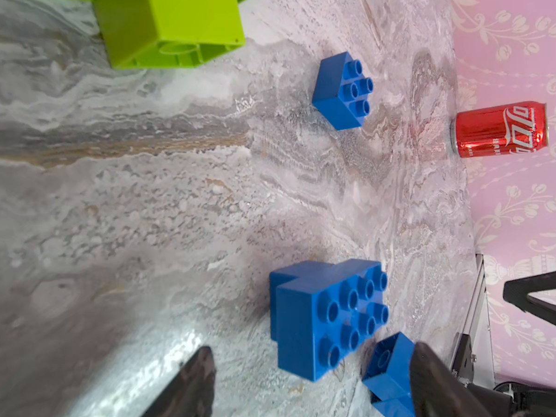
Operator: Counting sideways only, which of the small blue brick seen at (387, 379) or the red soda can seen at (501, 130) sits farther from the right side of the frame?
Robot: The small blue brick
Operator: Ignoring the half of the frame that the small blue brick seen at (387, 379) is in, which half remains to look at, left or right?
Robot: Left
Operator: If a camera's view just spans the red soda can seen at (501, 130), would the square blue lego brick seen at (343, 87) at that same distance fit inside it too?
Robot: Yes
Operator: In the horizontal range covered by the square blue lego brick seen at (343, 87) and the red soda can seen at (501, 130), is the red soda can seen at (501, 130) at the left or right end?
Robot: Right
Operator: Sorting items by how far they are from the camera, farthest first, does the small blue brick seen at (387, 379) come after the red soda can seen at (501, 130)?
Robot: Yes
Operator: Which of the square blue lego brick seen at (343, 87) or the red soda can seen at (501, 130) would be the wrong answer to 'which is bigger in real life?'
Robot: The square blue lego brick
